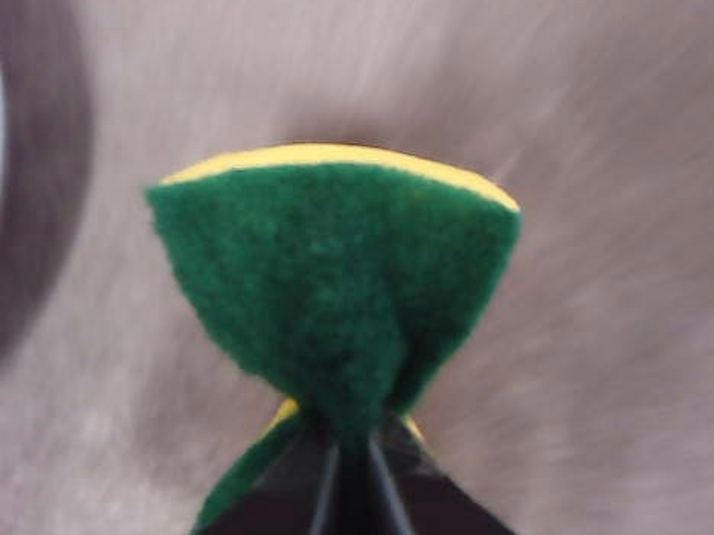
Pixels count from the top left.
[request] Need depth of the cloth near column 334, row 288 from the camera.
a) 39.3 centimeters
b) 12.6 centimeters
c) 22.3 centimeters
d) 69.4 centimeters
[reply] b
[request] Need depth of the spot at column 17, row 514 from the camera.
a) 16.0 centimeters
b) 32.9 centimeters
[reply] a
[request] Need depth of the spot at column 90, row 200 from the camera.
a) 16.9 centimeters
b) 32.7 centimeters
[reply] a
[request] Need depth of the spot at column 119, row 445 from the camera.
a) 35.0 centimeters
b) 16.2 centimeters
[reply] b
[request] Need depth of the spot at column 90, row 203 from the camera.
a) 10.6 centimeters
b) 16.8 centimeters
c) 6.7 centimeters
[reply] b
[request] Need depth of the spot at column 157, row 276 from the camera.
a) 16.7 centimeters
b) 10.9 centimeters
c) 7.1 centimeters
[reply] a
